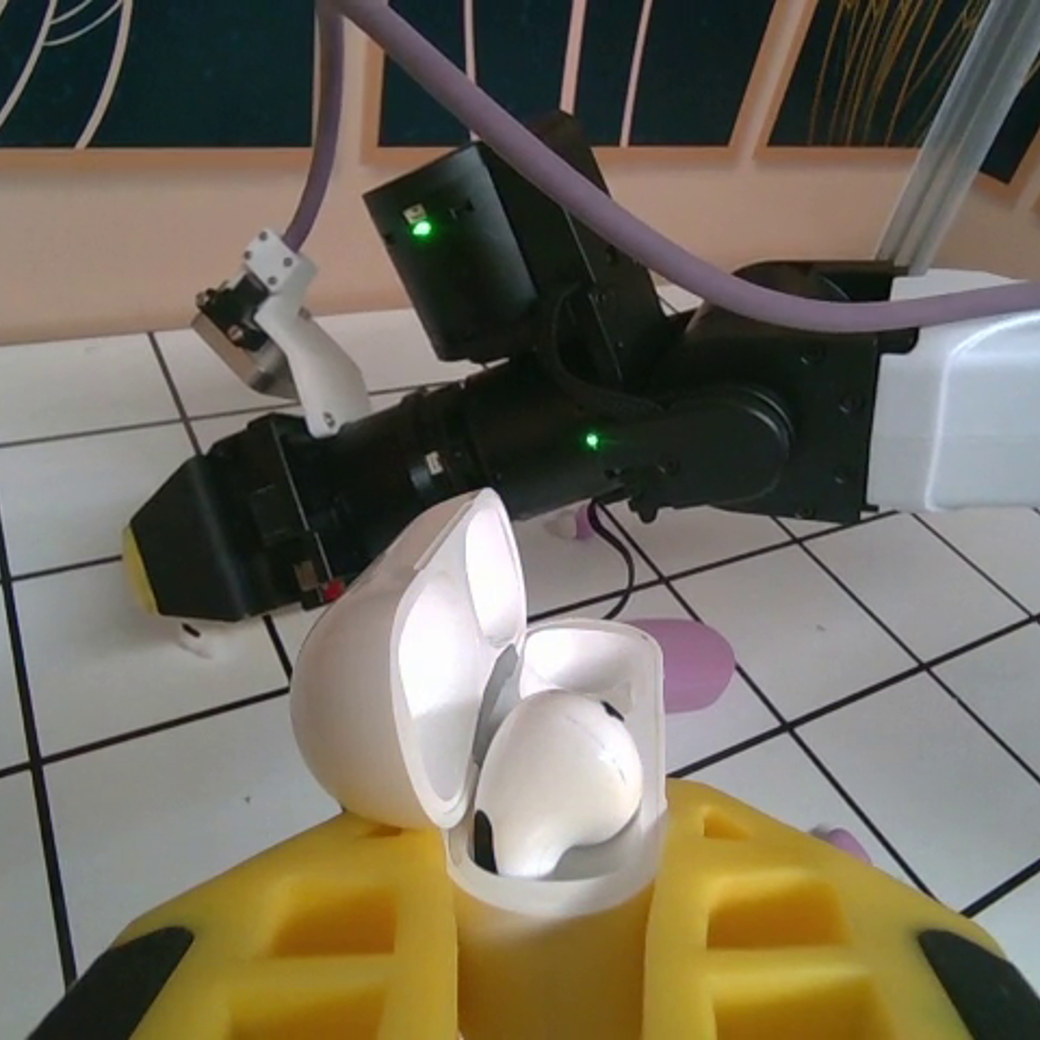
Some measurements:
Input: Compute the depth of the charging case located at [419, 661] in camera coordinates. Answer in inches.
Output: 3.1 in
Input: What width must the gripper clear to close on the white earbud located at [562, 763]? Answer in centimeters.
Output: 1.5 cm
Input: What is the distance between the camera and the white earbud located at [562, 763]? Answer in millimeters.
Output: 77 mm
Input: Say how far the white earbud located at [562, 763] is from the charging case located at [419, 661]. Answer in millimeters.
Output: 16 mm
